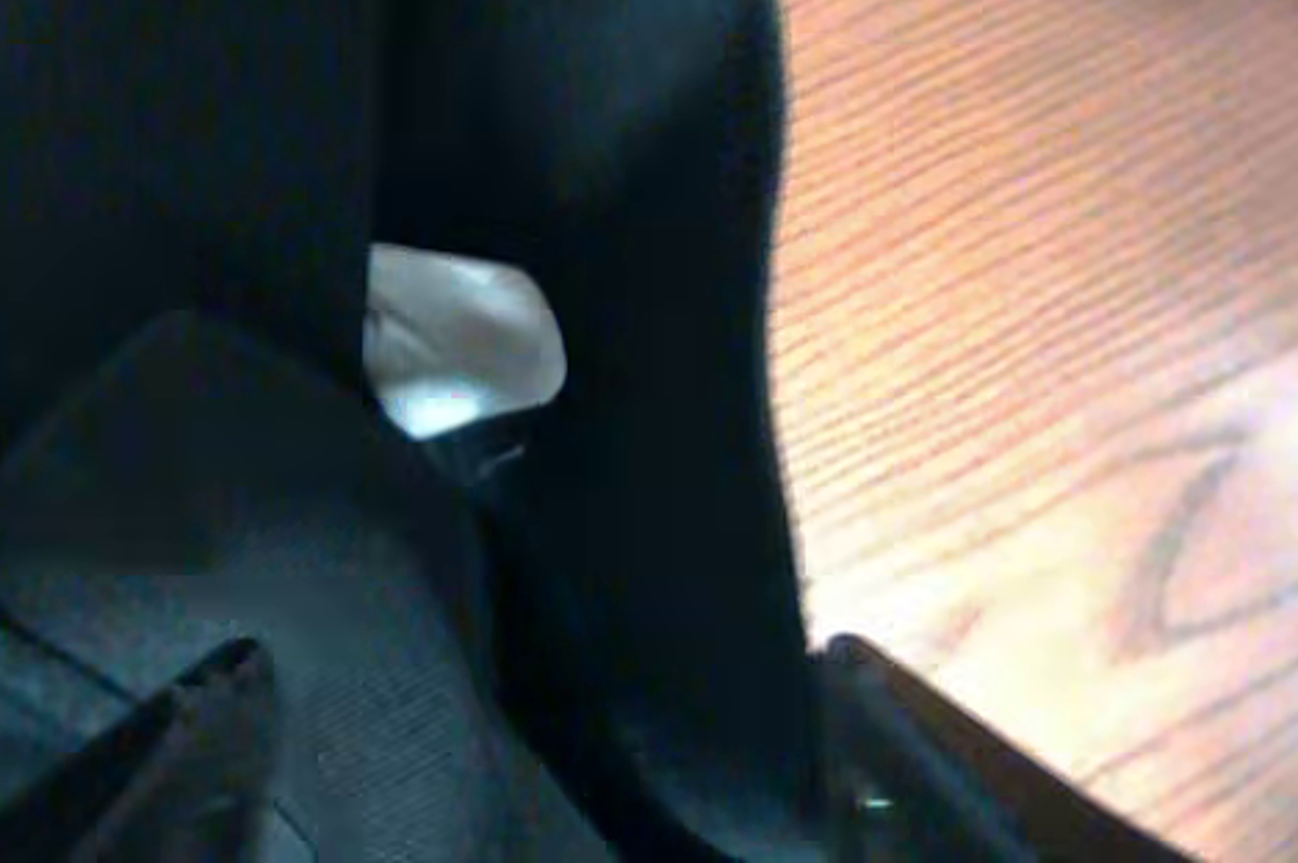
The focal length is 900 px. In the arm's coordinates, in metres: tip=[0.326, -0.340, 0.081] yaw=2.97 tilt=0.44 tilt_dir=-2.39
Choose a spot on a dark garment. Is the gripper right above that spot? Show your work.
Dark garment: pixel (217, 73)
Going straight down, the gripper lands at: (433, 509)
Gap right in the image ≈ -0.035 m
Gap up in the image ≈ 0.075 m
Image right, in the arm's axes = (cos(yaw), sin(yaw)) = (cos(2.97), sin(2.97)) = (-0.985, 0.171)
Image up, in the arm's axes = (-sin(yaw), cos(yaw)) = (-0.171, -0.985)
Move = gap right * image right + gap up * image up = -0.035 * (-0.985, 0.171) + 0.075 * (-0.171, -0.985) = (0.022, -0.080) m
Target = tip + move = (0.326, -0.340) + (0.022, -0.080) = (0.348, -0.420) m
Length of the move = sqrt(0.022^2 + (-0.080)^2) = 0.083 m
Lined up (within 0.02 m)? 0.083 >= 0.02, so no
